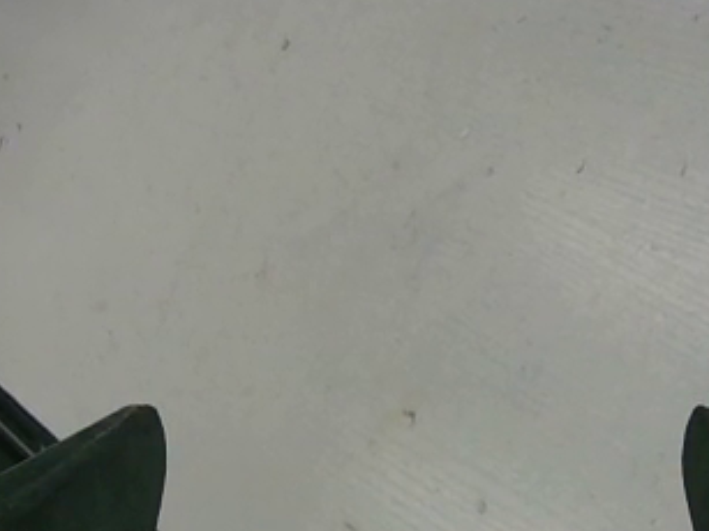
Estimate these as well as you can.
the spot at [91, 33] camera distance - 20.4 inches
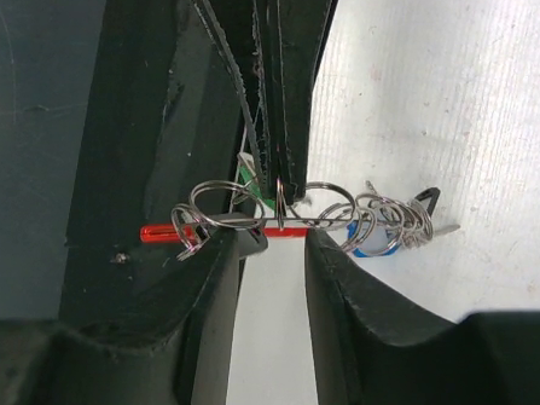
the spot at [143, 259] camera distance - 15.1 inches
